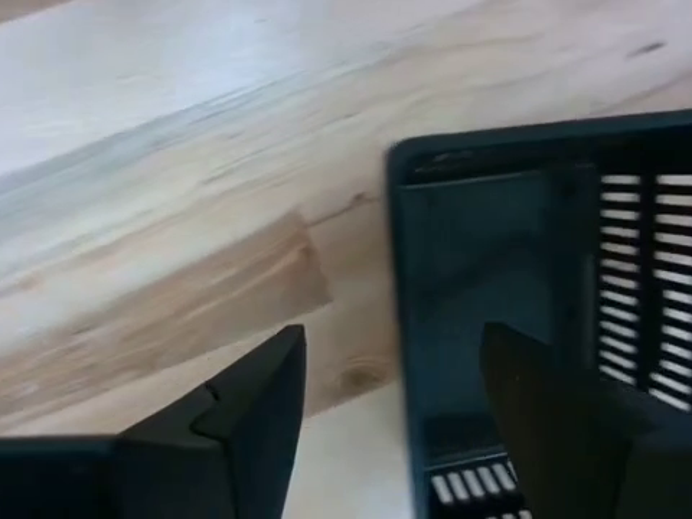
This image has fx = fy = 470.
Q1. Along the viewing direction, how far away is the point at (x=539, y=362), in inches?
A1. Somewhere near 3.2 in.

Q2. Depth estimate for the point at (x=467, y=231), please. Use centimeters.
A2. It's roughly 19.4 cm from the lens.

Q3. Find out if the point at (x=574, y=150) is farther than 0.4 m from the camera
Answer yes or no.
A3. No

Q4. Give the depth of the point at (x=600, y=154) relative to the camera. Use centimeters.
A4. The point at (x=600, y=154) sits about 18.1 cm away.

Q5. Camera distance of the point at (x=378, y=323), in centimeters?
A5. 19.7 cm, roughly.

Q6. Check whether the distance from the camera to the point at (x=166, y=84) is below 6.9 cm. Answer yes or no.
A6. No

